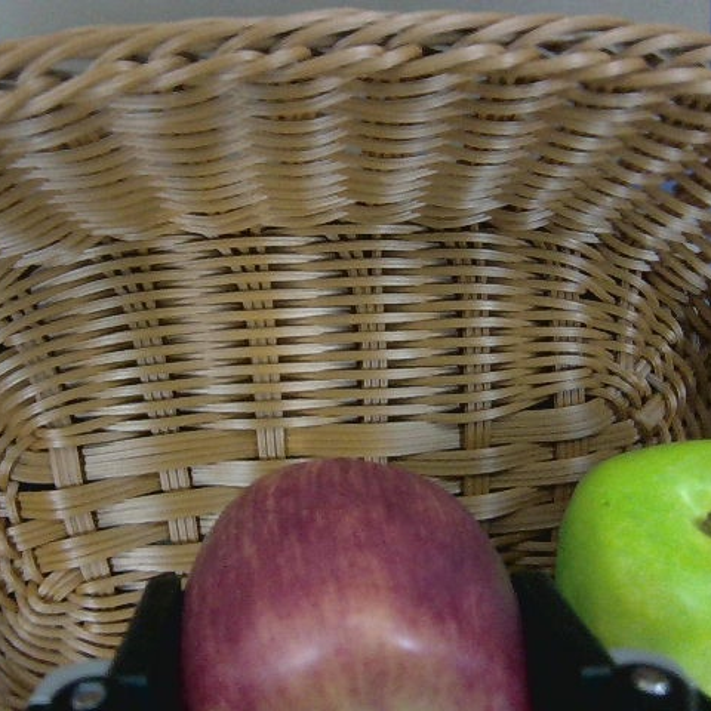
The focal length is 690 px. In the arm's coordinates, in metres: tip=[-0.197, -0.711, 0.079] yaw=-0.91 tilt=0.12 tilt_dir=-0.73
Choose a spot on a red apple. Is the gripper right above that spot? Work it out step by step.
Red apple: pixel (347, 588)
Where the gripper would land: (344, 603)
Offset right in the picture ≈ -0.005 m
Offset up in the picture ≈ 0.018 m
Picture right, in the arm's axes = (cos(yaw), sin(yaw)) = (cos(-0.91), sin(-0.91)) = (0.614, -0.790)
Picture up, in the arm's axes = (-sin(yaw), cos(yaw)) = (0.790, 0.614)
Move = offset right × picture right + offset up × picture up = -0.005 × (0.614, -0.790) + 0.018 × (0.790, 0.614) = (0.011, 0.015) m
Goal = tip + move = (-0.197, -0.711) + (0.011, 0.015) = (-0.186, -0.696) m
Length of the move = √(0.011² + 0.015²) = 0.019 m
Lined up (within 0.02 m)? 0.019 < 0.02, so yes
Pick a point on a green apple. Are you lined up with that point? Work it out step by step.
Green apple: pixel (661, 548)
Where the gripper would land: (344, 603)
Offset right in the picture ≈ 0.085 m
Offset up in the picture ≈ 0.005 m
Picture right, in the arm's axes = (cos(yaw), sin(yaw)) = (cos(-0.91), sin(-0.91)) = (0.614, -0.790)
Picture up, in the arm's axes = (-sin(yaw), cos(yaw)) = (0.790, 0.614)
Move = offset right × picture right + offset up × picture up = 0.085 × (0.614, -0.790) + 0.005 × (0.790, 0.614) = (0.056, -0.064) m
Goal = tip + move = (-0.197, -0.711) + (0.056, -0.064) = (-0.141, -0.775) m
Length of the move = √(0.056² + (-0.064)²) = 0.085 m
Lined up (within 0.02 m)? 0.085 ≥ 0.02, so no
